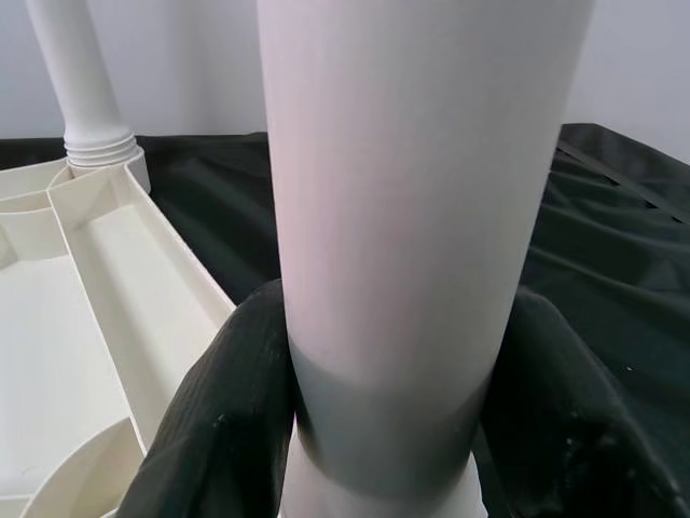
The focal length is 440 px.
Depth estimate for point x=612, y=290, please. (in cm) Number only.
33.3
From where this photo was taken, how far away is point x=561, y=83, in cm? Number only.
4.9
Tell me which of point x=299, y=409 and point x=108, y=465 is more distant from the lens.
point x=108, y=465
